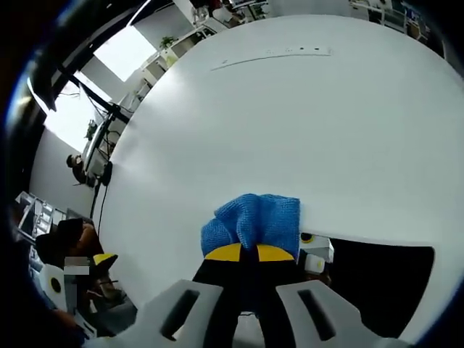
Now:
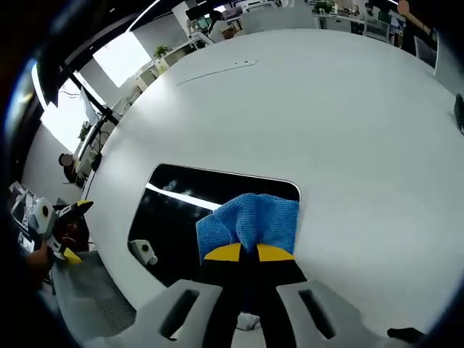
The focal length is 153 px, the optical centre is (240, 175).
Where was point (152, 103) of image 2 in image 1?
[177, 95]
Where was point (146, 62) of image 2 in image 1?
[151, 54]
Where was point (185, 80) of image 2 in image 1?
[224, 65]
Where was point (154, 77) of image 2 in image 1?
[162, 68]
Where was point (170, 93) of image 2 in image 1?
[205, 82]
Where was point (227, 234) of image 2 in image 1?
moved
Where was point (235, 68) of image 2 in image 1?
[304, 56]
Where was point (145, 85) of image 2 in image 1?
[153, 78]
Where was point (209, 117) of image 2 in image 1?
[320, 136]
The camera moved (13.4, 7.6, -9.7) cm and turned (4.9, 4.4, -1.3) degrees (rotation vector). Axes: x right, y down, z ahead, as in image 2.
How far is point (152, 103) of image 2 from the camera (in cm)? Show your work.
Same point in image 1: (177, 95)
Lens distortion: too large to triangulate
Depth ≈ 45.6 cm
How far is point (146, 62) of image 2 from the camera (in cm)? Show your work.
Same point in image 1: (151, 54)
Lens distortion: too large to triangulate
Depth ≈ 320.0 cm
